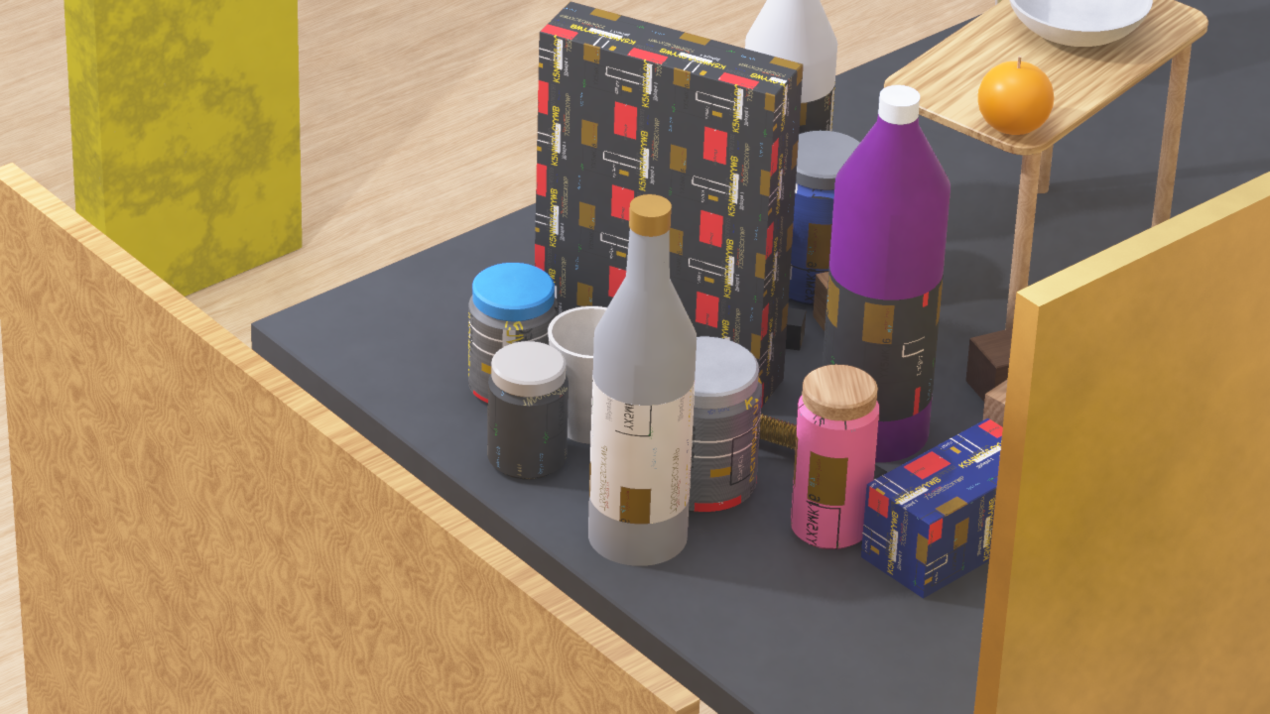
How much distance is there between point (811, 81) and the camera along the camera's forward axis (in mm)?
3396

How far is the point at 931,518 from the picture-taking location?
3.079 metres

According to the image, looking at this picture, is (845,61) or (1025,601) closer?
(1025,601)

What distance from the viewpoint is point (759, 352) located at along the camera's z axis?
3.266 m

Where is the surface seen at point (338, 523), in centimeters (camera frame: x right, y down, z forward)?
(-20.8, 11.7, 290.4)

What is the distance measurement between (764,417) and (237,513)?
1.507 ft

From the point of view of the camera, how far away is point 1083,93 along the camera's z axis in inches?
130.30

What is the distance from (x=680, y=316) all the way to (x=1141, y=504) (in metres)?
0.438

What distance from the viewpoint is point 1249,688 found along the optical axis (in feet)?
9.707

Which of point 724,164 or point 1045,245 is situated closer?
point 724,164

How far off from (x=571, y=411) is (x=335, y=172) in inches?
68.89

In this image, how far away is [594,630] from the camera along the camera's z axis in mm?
2707

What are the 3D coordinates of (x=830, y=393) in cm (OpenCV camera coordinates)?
(14.6, 2.7, 309.2)

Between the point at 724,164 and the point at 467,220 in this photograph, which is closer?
the point at 724,164

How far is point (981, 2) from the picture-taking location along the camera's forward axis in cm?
532.3

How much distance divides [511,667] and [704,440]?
41.0 centimetres

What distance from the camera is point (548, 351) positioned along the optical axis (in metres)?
3.199

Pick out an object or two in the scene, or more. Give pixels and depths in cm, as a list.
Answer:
- bottle (642, 404): 305.0 cm
